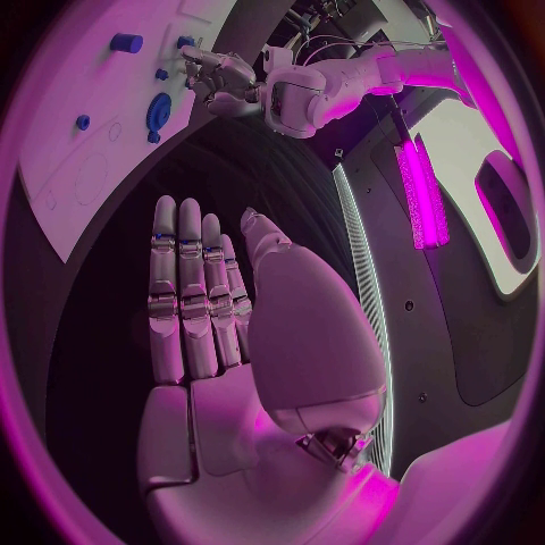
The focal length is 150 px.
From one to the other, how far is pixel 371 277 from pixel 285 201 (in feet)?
3.607

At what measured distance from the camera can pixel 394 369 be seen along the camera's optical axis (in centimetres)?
91.1

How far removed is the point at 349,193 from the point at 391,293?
1464mm

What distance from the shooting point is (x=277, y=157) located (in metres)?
1.217

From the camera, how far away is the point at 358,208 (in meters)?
1.837

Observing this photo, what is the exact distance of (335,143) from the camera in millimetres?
2237

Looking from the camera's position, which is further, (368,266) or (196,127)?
(368,266)

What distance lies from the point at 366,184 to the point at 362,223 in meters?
0.548

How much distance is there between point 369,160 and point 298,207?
1767 millimetres

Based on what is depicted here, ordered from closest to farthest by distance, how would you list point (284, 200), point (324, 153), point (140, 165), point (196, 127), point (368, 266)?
1. point (140, 165)
2. point (196, 127)
3. point (284, 200)
4. point (368, 266)
5. point (324, 153)

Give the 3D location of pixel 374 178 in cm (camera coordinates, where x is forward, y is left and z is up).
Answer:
(166.0, -147.0, 103.6)

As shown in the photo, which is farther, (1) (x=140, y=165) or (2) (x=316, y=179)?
(2) (x=316, y=179)

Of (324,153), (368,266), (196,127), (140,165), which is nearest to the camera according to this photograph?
(140,165)

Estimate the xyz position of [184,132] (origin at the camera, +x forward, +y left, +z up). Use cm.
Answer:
(33.3, 23.9, 32.4)

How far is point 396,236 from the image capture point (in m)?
1.228

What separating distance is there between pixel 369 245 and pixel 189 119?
184.5 cm

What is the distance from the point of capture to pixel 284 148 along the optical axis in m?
1.413

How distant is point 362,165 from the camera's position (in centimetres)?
192.1

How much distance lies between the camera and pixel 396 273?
1.148 meters

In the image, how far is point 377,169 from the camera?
1628 millimetres

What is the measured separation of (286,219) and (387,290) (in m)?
1.120

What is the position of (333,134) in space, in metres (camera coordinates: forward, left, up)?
(2.122, -1.150, 1.936)

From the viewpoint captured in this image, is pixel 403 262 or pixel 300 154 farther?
pixel 300 154
